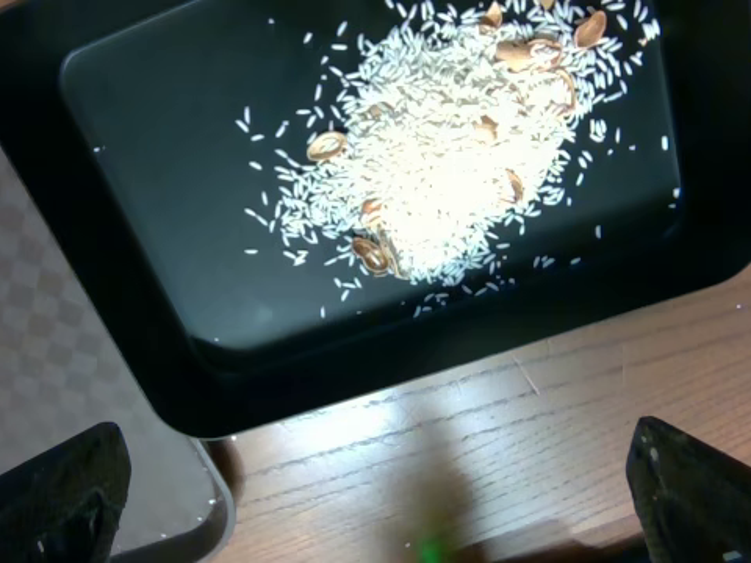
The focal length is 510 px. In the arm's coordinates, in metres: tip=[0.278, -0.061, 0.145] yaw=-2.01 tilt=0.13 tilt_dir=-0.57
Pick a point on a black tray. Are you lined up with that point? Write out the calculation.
Black tray: pixel (116, 83)
Spot straight below the gripper: (363, 257)
Gap right in the picture ≈ -0.107 m
Gap up in the picture ≈ 0.078 m
Picture right, in the arm's axes = (cos(yaw), sin(yaw)) = (cos(-2.01), sin(-2.01)) = (-0.425, -0.905)
Picture up, in the arm's axes = (-sin(yaw), cos(yaw)) = (0.905, -0.425)
Move = gap right × picture right + gap up × picture up = -0.107 × (-0.425, -0.905) + 0.078 × (0.905, -0.425) = (0.116, 0.064) m
Goal = tip + move = (0.278, -0.061) + (0.116, 0.064) = (0.394, 0.003) m
Length of the move = √(0.116² + 0.064²) = 0.132 m
Lined up (within 0.02 m)? 0.132 ≥ 0.02, so no
